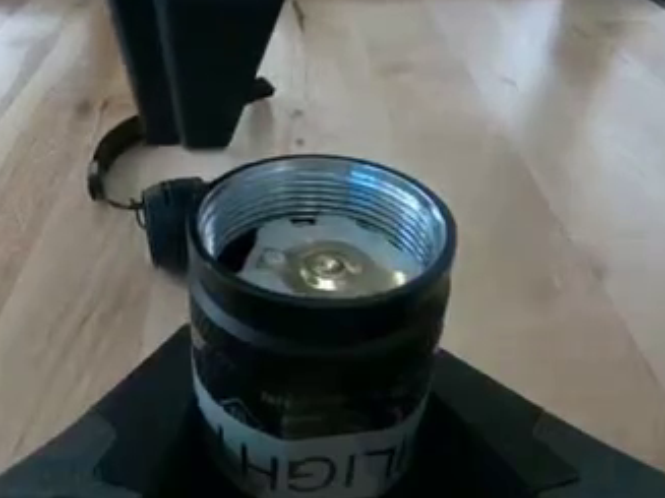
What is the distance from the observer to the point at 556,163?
267 mm

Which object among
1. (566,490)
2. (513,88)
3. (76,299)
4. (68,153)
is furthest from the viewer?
(513,88)

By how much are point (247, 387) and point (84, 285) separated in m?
0.144

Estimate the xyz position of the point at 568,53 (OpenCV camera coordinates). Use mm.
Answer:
(116, -98, 350)

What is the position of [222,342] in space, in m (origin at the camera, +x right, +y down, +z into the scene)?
(-0.012, 0.010, 0.069)

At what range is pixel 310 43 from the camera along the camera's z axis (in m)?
0.352

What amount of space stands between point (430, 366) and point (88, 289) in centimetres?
14.7

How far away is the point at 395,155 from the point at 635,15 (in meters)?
0.215

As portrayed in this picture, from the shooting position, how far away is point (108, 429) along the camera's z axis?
0.218 feet

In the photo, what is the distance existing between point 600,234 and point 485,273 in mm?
48

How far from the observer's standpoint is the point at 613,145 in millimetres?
280

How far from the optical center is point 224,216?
3.08 inches

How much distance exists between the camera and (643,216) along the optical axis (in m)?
0.243

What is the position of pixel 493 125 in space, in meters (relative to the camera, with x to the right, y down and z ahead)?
(0.065, -0.052, 0.289)

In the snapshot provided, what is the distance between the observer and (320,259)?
78mm

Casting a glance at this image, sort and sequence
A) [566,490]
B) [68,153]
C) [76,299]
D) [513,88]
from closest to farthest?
[566,490]
[76,299]
[68,153]
[513,88]

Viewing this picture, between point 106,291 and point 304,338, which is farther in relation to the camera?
point 106,291

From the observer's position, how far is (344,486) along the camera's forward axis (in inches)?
3.00

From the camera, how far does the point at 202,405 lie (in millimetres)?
77

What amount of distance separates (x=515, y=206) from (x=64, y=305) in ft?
0.516

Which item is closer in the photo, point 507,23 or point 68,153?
point 68,153

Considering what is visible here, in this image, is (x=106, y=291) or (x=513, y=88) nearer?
(x=106, y=291)

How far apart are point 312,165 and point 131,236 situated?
0.489 ft
